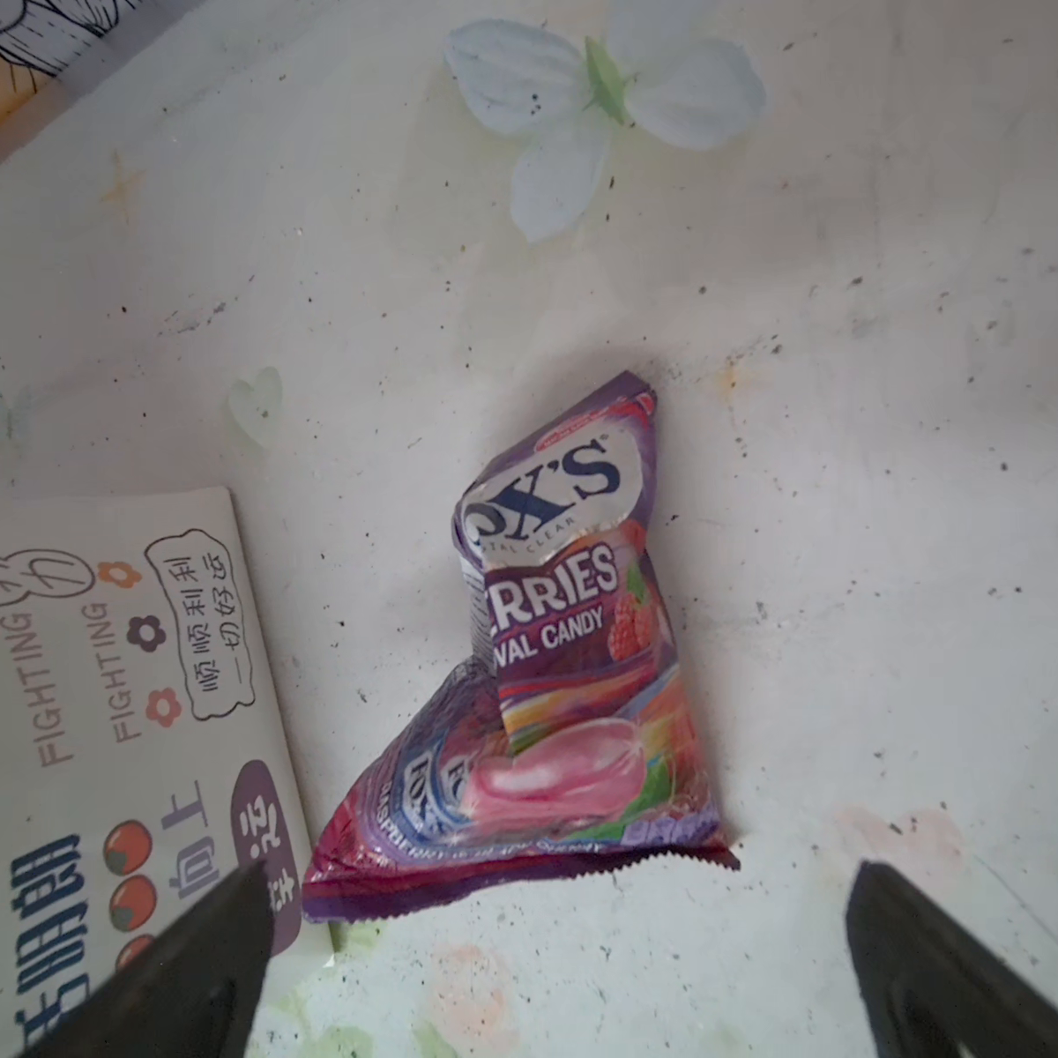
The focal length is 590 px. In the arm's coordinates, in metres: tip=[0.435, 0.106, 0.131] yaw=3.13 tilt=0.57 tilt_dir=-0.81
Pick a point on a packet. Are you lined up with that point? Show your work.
Packet: at (544, 773)
Spot straight below the gripper: (663, 741)
Gap right in the image ≈ -0.019 m
Gap up in the image ≈ 0.002 m
Image right, in the arm's axes = (cos(yaw), sin(yaw)) = (cos(3.13), sin(3.13)) = (-1.000, 0.012)
Image up, in the arm's axes = (-sin(yaw), cos(yaw)) = (-0.012, -1.000)
Move = gap right · image right + gap up · image up = -0.019 · (-1.000, 0.012) + 0.002 · (-0.012, -1.000) = (0.019, -0.002) m
Goal = tip + move = (0.435, 0.106) + (0.019, -0.002) = (0.454, 0.104) m
Distance to move = √(0.019² + (-0.002)²) = 0.019 m
Lined up (within 0.02 m)? 0.019 < 0.02, so yes
